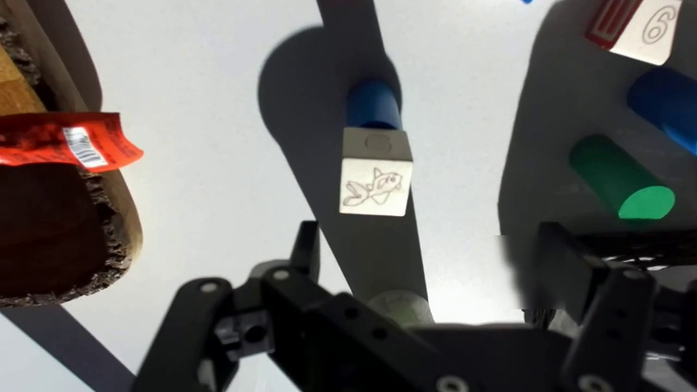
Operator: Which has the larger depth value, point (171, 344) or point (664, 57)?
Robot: Point (664, 57).
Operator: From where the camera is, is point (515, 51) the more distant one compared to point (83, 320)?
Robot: No.
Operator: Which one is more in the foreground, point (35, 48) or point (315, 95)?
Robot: Point (35, 48).
